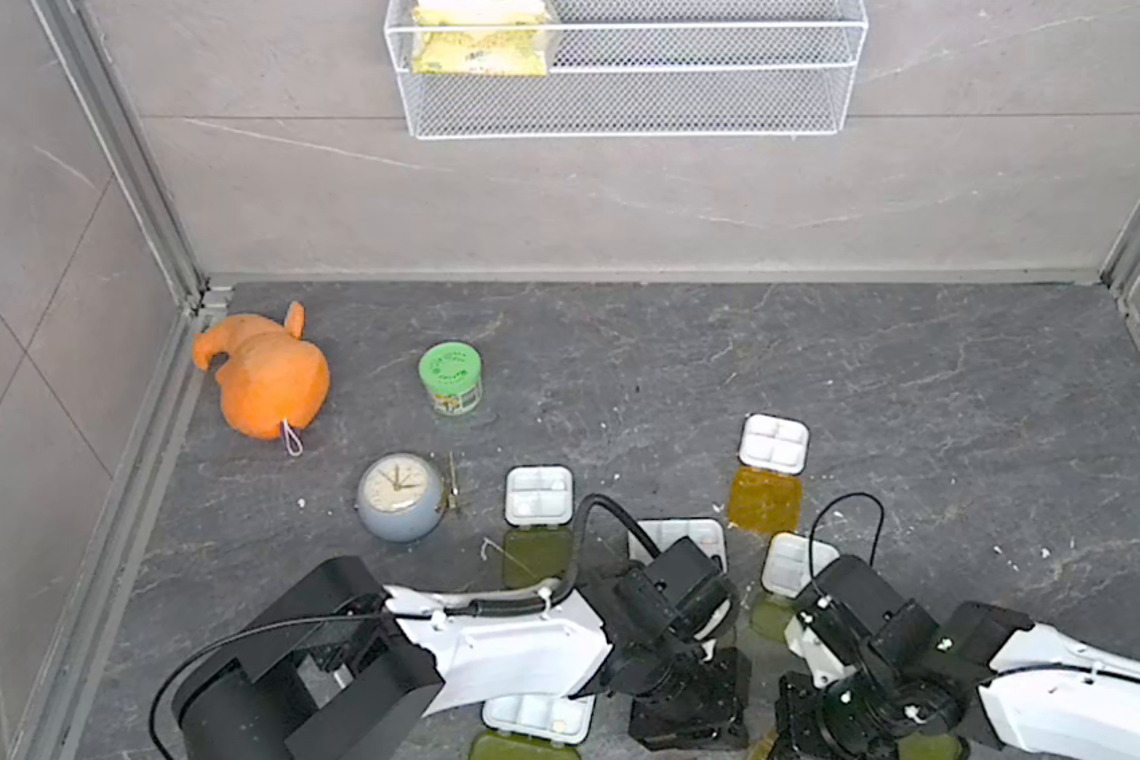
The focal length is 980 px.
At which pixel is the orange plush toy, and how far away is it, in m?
(272, 378), 1.030 m
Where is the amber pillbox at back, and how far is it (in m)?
(765, 491), 1.040 m
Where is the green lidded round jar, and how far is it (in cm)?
(450, 371), 107.8 cm
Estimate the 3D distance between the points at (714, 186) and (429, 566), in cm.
54.6
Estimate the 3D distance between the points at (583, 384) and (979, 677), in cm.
61.9
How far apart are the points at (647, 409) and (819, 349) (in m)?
0.225
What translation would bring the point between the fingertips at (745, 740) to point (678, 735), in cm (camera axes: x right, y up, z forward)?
-6.4, 3.1, -6.8
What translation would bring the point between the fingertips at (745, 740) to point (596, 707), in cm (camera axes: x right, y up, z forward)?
-13.0, 1.8, 3.2
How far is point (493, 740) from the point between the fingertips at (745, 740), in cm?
22.2
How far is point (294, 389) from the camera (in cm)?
103.2
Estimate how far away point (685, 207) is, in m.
1.187
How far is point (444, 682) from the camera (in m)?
0.486
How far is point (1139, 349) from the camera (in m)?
1.228
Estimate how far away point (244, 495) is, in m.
1.037
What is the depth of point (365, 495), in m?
0.989
